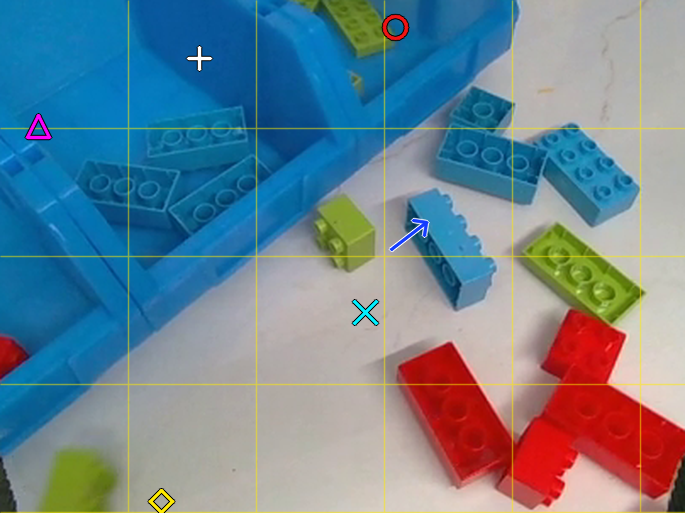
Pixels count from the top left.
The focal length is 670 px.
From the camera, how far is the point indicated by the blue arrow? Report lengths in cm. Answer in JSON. {"estimate_cm": 37.5}
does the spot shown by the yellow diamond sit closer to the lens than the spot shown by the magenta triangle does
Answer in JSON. {"estimate": true}
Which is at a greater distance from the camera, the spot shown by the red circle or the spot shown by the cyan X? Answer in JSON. {"estimate": "spot shown by the red circle"}
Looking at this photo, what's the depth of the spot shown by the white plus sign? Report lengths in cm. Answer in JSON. {"estimate_cm": 44.1}
